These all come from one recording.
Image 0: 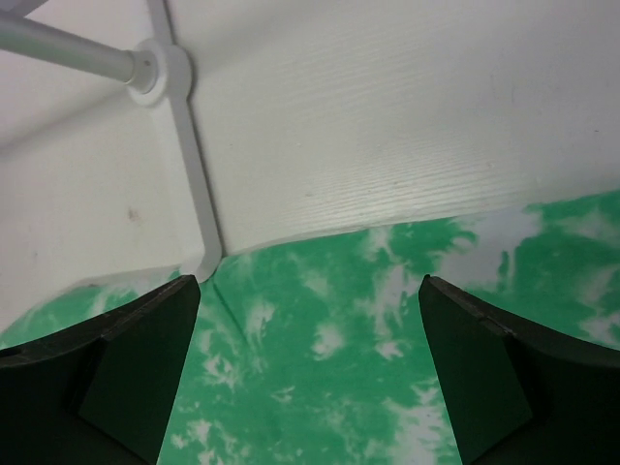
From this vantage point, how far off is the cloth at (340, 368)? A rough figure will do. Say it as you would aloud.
twenty-eight centimetres
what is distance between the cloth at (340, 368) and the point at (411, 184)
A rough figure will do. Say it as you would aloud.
fourteen centimetres
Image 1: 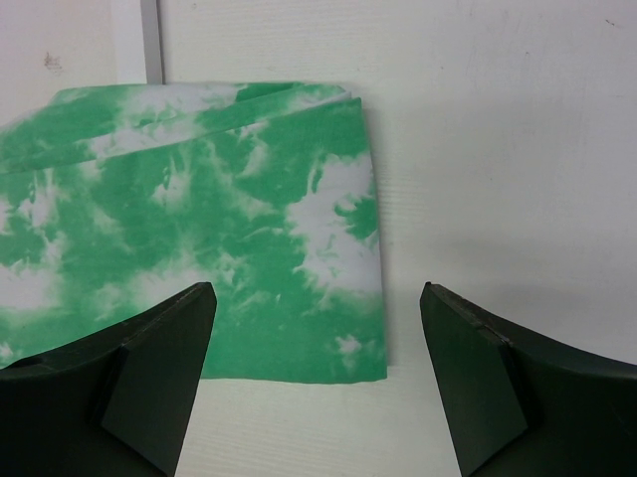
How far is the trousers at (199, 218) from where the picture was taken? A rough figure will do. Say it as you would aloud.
twenty-eight centimetres
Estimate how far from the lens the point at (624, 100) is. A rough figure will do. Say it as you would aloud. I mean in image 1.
twenty-five centimetres
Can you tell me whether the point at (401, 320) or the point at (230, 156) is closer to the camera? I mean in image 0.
the point at (401, 320)
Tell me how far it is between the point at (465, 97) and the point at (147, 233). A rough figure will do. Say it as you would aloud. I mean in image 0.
thirty centimetres
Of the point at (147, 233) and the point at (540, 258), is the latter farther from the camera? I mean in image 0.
no
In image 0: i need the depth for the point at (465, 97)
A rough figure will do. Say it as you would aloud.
twenty-four centimetres
